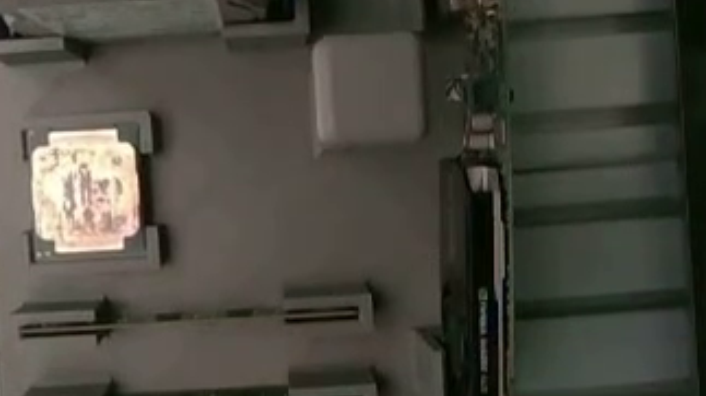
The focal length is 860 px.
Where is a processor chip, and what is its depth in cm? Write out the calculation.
Location: (86, 182)
Opposite edges: (82, 130), (89, 252)
Size in the image = sqrt((89 - 82)^2 + (252 - 130)^2) = 122 px
Actual size ≈ 5.0 cm
Distance = focal length * actual size / size in the image = 860 * 5.0 / 122 = 35.2 cm
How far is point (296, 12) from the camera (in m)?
0.323
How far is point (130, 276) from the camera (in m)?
0.362
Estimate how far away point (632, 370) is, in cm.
36.6
